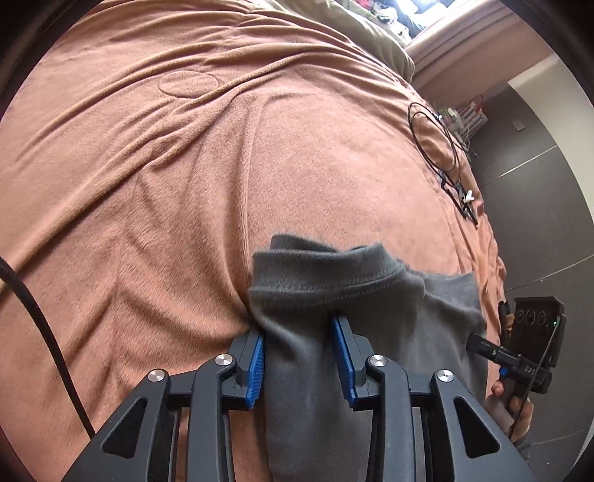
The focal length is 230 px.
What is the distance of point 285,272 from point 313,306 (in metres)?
0.02

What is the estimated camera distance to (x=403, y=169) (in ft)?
0.91

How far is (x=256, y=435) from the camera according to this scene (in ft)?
0.29

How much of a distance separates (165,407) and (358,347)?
0.07 m

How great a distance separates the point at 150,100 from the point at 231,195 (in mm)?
103

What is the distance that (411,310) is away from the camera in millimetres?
134

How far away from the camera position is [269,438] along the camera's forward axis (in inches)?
3.25

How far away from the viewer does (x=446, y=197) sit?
35.2 cm

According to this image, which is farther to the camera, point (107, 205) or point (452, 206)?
point (452, 206)

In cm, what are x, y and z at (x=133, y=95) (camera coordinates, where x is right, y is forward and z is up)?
(-11.8, 10.0, 11.6)

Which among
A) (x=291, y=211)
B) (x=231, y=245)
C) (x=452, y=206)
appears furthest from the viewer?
(x=452, y=206)

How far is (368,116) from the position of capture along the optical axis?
282mm

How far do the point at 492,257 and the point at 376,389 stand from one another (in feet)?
1.98

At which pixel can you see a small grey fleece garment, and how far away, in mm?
[334,296], 105 mm

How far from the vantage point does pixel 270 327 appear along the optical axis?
0.10 m

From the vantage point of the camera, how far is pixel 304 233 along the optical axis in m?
0.15

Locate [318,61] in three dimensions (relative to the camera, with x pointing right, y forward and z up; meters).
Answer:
(0.029, 0.236, 0.280)

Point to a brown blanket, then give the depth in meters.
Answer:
(148, 185), 0.102 meters

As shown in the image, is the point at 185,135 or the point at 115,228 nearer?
the point at 115,228
